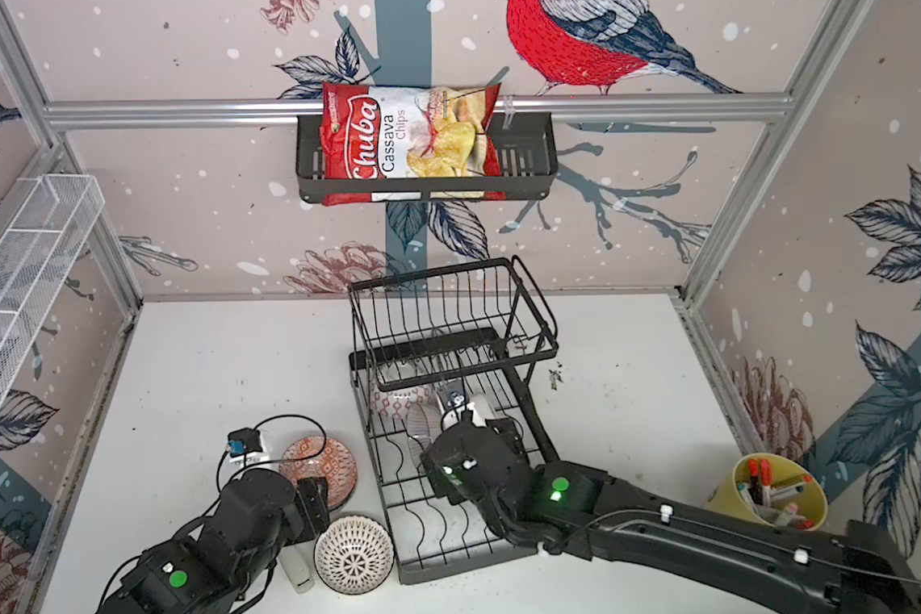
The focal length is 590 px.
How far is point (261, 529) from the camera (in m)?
0.571
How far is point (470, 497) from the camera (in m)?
0.598
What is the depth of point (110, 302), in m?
1.228
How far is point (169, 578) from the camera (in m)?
0.530
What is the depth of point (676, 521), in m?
0.499
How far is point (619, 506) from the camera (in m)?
0.523
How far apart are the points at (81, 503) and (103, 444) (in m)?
0.112
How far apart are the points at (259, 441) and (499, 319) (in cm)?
43.6
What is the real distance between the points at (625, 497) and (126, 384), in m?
0.913
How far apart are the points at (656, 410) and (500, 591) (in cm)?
45.1
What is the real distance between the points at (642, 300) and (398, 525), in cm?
71.6
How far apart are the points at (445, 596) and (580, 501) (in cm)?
38.0
